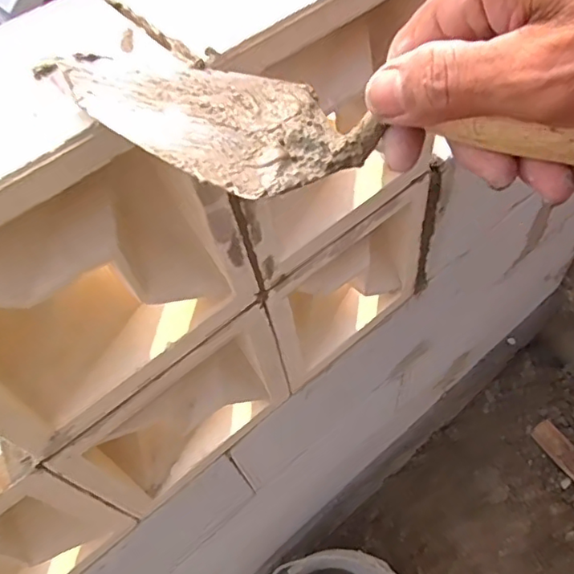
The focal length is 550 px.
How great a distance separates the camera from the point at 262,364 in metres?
0.534

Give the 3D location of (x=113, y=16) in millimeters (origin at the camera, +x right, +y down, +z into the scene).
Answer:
(-88, -138, 318)

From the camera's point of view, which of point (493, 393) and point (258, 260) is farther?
point (493, 393)

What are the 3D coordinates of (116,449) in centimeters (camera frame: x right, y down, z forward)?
(-15.5, 15.2, 50.7)

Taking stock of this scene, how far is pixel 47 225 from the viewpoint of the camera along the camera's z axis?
0.313m

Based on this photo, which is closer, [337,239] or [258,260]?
[258,260]

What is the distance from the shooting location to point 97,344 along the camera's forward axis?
41.6 centimetres

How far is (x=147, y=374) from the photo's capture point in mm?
413

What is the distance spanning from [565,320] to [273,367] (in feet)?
3.380

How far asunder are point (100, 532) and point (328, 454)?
58.4 cm

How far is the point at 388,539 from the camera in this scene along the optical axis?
1.177 metres

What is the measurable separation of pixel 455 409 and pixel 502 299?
32.6cm

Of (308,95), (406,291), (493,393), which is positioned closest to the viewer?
(308,95)

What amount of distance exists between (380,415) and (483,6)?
3.115ft

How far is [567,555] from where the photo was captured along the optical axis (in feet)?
3.948

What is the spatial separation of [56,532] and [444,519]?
1.001 meters

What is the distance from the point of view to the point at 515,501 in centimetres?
124.6

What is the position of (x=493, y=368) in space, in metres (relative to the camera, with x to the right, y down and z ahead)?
(0.499, 0.200, 1.263)

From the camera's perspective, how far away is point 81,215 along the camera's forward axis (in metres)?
0.321

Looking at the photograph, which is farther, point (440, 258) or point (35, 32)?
point (440, 258)

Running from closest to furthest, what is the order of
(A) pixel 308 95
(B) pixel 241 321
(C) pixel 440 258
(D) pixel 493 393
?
(A) pixel 308 95
(B) pixel 241 321
(C) pixel 440 258
(D) pixel 493 393

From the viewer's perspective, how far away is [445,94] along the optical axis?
7.75 inches

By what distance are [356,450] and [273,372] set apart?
58.5cm
